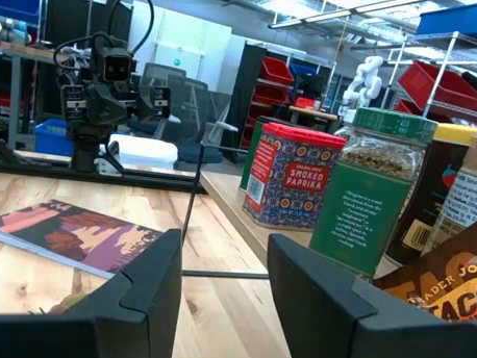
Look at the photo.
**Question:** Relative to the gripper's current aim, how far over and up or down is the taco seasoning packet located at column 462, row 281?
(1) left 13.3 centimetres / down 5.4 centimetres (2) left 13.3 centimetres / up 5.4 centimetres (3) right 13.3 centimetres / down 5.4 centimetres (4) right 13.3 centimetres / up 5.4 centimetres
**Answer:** 3

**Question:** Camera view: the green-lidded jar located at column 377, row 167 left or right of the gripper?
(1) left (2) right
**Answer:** 2

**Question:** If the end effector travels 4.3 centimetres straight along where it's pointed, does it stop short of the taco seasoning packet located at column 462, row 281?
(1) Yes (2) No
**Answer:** 1

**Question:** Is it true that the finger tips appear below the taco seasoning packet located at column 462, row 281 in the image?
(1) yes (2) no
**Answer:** 2

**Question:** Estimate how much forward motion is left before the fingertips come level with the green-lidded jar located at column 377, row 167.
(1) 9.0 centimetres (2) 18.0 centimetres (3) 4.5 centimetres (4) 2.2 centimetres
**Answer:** 1

